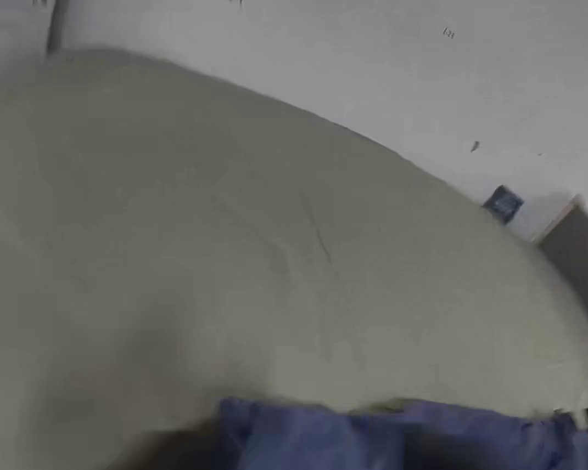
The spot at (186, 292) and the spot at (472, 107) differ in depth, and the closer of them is the spot at (186, 292).
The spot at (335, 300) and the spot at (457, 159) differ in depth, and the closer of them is the spot at (335, 300).
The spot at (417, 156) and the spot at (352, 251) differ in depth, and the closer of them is the spot at (352, 251).
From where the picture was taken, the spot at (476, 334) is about 411 millimetres away.
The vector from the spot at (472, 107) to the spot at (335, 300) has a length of 1016 millimetres.
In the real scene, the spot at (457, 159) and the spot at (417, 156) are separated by 167 millimetres, point to point.
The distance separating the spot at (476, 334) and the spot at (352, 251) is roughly 241 millimetres.
